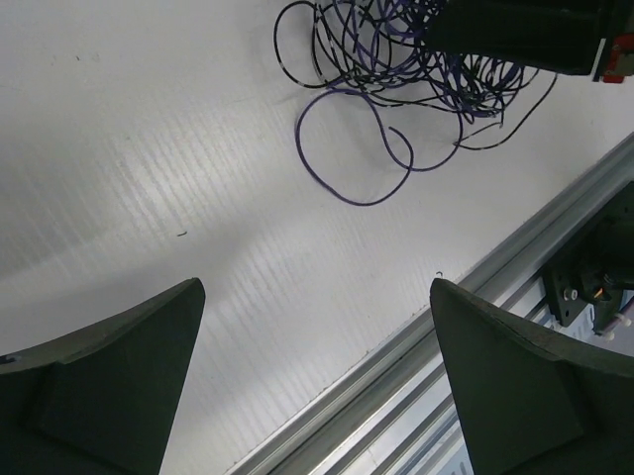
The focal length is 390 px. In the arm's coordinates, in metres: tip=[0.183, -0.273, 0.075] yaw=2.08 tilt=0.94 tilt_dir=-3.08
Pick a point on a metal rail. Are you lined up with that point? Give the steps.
Metal rail: at (525, 237)
Where the gripper would land if lowered straight down: (252, 268)
Gap right in the image ≈ 0.253 m
Gap up in the image ≈ 0.009 m
Image right, in the arm's axes = (cos(yaw), sin(yaw)) = (cos(2.08), sin(2.08)) = (-0.487, 0.873)
Image up, in the arm's axes = (-sin(yaw), cos(yaw)) = (-0.873, -0.487)
Move = gap right × image right + gap up × image up = 0.253 × (-0.487, 0.873) + 0.009 × (-0.873, -0.487) = (-0.131, 0.216) m
Target = tip + move = (0.183, -0.273) + (-0.131, 0.216) = (0.052, -0.057) m
Length of the move = √((-0.131)² + 0.216²) = 0.253 m
Lined up (within 0.02 m)? 0.253 ≥ 0.02, so no
